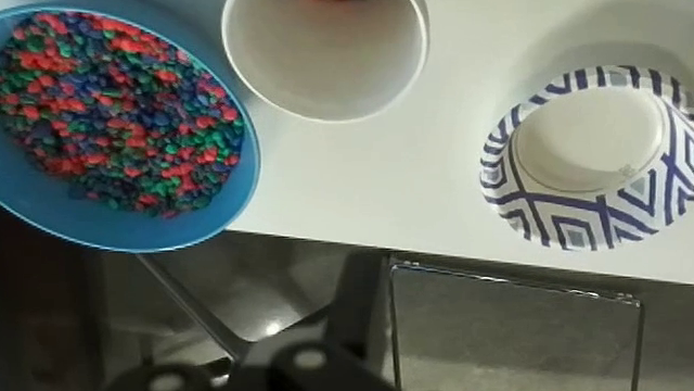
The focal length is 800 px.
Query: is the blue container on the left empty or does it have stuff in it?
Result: it has stuff in it
Query: How far away does point (x=570, y=328) sit from the point where this was shot (m)? Format: JSON
Result: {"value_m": 1.845}
Query: Camera-to-bowl located at (x=24, y=192) range (m)? Format: JSON
Result: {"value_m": 0.518}
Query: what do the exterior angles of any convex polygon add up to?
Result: they always add up to 360 degrees, taking one at each corner.
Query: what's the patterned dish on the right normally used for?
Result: serving or holding food
Query: Tell me the distance between the camera and point (x=166, y=118). I need it in m. Format: JSON
Result: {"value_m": 0.502}
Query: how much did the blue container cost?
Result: can't tell from the photo
